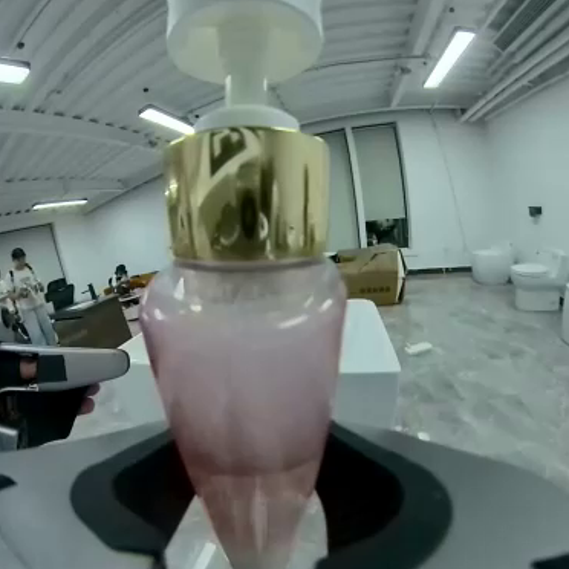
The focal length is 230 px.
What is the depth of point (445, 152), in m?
2.736
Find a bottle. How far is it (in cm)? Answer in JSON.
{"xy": [243, 318], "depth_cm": 6.1}
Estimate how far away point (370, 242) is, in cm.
380.9
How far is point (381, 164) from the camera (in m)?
3.307
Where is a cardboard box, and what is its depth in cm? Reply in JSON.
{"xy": [372, 273], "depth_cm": 247.2}
